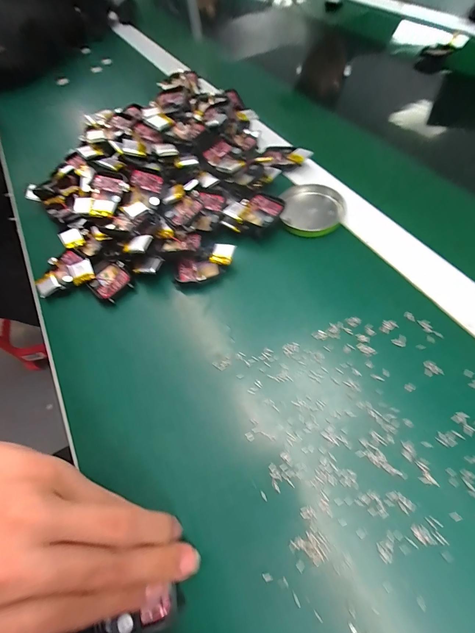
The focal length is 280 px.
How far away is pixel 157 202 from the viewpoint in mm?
269

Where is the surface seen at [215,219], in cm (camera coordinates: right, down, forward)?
(-2.2, -9.4, 26.7)

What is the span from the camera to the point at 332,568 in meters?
0.154

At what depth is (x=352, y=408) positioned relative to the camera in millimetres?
193

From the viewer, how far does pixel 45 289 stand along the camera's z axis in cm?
25.9

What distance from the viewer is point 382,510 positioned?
0.164m

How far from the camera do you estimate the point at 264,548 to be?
162 mm

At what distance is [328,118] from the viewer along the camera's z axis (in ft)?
4.438

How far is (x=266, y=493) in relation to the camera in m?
0.174

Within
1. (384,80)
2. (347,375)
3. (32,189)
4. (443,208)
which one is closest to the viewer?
(347,375)

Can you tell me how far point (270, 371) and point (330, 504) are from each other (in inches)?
3.56

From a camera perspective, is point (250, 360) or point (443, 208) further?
point (443, 208)

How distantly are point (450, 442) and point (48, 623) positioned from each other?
0.761ft

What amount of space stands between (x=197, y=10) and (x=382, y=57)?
780 mm

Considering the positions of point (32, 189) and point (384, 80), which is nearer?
point (32, 189)

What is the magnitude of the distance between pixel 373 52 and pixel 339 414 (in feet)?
4.932

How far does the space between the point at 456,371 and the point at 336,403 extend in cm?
8.9

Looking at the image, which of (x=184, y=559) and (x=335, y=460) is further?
(x=335, y=460)

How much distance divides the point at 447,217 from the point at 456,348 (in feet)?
2.632

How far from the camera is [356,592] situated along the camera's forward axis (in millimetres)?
147

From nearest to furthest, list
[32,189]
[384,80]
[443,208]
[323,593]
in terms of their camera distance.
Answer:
[323,593] < [32,189] < [443,208] < [384,80]

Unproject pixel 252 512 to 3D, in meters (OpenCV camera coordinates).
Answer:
(0.009, 0.121, 0.170)

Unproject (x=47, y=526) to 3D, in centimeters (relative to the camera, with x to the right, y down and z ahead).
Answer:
(-8.5, 9.4, 12.3)
